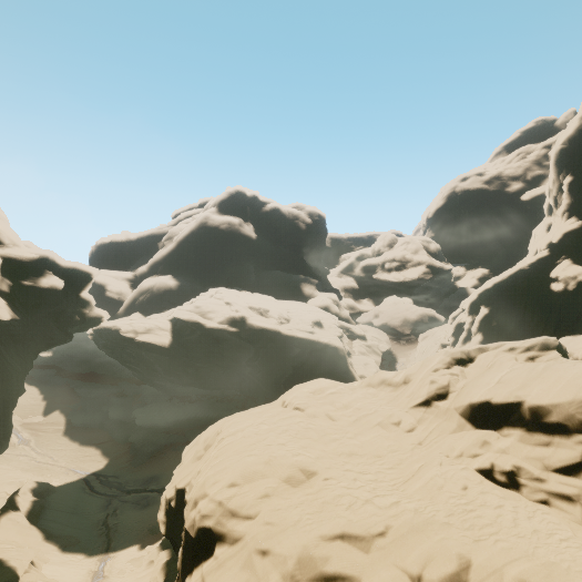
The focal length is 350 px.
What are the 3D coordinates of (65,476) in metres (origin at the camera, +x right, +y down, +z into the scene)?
(-25.53, 21.16, 39.75)

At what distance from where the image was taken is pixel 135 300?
69.1 metres

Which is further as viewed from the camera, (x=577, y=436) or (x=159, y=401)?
(x=159, y=401)

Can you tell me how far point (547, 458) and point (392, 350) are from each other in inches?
2345

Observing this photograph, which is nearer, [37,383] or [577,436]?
[577,436]

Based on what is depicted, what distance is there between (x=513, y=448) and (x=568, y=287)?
109 ft

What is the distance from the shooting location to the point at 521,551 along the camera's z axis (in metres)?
9.52

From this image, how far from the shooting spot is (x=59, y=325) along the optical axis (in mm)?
29076

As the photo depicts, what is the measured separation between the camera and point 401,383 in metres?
20.8

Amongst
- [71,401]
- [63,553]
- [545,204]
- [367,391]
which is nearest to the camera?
[367,391]

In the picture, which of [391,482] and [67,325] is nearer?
[391,482]

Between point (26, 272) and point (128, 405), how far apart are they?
1291 inches

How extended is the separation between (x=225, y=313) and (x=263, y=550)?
37.5 m

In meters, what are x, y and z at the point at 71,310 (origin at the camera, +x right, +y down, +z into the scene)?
(-18.48, 1.79, 30.02)

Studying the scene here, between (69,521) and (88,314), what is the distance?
61.0 ft

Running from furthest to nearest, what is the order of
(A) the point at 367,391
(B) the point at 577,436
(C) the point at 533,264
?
(C) the point at 533,264
(A) the point at 367,391
(B) the point at 577,436

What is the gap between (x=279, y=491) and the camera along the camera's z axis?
13018 mm

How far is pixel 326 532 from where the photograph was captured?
1087 centimetres

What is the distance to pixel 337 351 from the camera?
47610 mm

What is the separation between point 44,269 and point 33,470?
26756 mm

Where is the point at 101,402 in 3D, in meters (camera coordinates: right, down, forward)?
(-29.15, 17.44, 54.28)

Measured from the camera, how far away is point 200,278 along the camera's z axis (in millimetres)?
77246

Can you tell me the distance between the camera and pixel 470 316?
48190 mm
